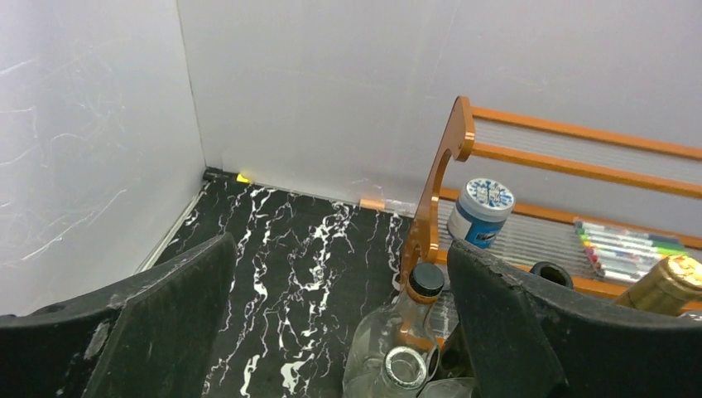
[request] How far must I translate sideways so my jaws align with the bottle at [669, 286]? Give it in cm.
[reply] 22.4cm to the right
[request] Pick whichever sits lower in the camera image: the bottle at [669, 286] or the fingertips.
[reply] the bottle at [669, 286]
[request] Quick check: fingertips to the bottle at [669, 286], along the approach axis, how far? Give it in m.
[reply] approximately 0.028m
